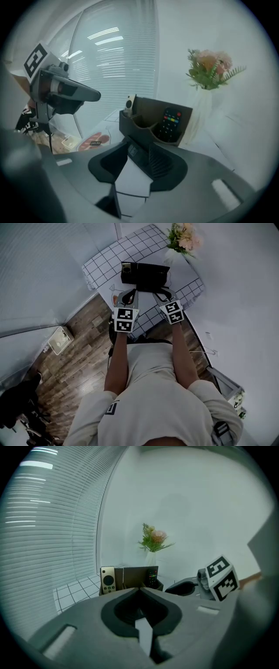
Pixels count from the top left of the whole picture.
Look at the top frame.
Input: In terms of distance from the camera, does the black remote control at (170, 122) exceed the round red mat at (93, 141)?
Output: nope
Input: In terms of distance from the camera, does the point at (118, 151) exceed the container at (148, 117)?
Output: nope
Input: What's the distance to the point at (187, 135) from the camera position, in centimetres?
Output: 20.1 centimetres
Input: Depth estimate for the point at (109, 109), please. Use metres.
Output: 0.640 metres
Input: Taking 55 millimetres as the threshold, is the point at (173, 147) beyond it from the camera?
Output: yep
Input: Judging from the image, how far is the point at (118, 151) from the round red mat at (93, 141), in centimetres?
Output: 23.4 centimetres
